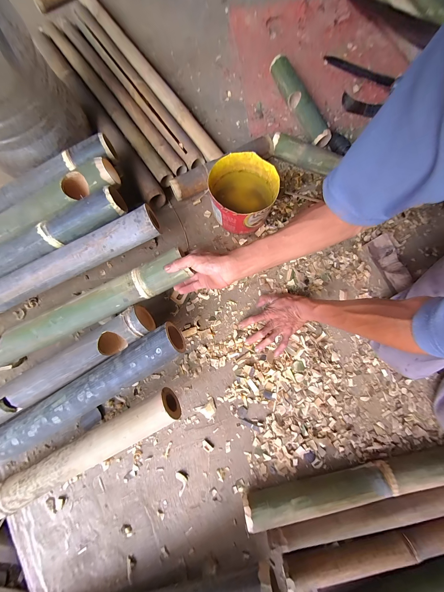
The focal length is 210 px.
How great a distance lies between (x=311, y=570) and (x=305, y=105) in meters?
0.969

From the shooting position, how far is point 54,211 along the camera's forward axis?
432 millimetres

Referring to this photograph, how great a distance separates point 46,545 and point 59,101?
88.9cm

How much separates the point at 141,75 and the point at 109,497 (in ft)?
3.311

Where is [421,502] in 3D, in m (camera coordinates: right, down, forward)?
(0.368, 0.383, 0.389)

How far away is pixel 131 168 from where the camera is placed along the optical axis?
0.508 metres

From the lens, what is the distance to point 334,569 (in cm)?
37.4

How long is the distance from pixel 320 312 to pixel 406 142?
0.859ft

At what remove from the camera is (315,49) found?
1.949 feet

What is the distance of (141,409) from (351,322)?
1.236ft

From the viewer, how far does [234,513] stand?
0.424 meters

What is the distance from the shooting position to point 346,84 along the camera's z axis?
57.8cm

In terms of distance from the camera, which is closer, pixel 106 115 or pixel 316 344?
pixel 316 344

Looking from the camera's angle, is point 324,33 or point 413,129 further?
point 324,33

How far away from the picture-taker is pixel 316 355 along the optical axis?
1.549ft

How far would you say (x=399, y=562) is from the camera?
1.231ft

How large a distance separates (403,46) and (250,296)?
0.822 metres

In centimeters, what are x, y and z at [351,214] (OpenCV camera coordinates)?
(18.7, -11.8, 30.4)

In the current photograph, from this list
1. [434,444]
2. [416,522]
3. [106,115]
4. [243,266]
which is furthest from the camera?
[106,115]

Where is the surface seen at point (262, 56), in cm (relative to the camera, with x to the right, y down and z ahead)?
(11.5, -68.2, 59.7)

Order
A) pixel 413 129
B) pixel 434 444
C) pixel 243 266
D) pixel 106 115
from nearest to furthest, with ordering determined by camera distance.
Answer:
pixel 413 129, pixel 243 266, pixel 434 444, pixel 106 115

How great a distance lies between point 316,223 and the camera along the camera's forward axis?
1.069ft

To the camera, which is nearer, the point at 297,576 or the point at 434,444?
the point at 297,576
